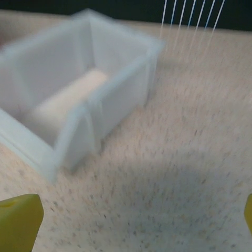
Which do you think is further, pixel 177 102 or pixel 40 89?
pixel 177 102

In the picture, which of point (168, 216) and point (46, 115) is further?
point (46, 115)

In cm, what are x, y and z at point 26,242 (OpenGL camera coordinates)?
(-4.0, -4.7, -8.5)

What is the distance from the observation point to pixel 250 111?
0.272 meters

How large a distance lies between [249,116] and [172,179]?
0.149 meters

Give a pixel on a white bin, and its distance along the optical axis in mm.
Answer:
[66,100], 274 mm

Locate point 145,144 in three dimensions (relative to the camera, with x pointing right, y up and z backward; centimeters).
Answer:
(2.2, -2.1, -23.4)

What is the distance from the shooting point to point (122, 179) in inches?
8.17

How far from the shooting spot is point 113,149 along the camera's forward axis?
23.0cm

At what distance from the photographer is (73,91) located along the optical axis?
0.285 meters

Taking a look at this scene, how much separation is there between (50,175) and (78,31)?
0.180 metres

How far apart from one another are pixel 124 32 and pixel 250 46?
0.937ft

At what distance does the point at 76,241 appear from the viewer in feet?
0.566

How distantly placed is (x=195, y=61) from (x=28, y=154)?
291 millimetres

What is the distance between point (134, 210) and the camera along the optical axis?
0.188 m

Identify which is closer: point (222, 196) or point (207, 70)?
point (222, 196)

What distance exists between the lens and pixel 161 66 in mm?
330

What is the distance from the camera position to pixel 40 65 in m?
0.240
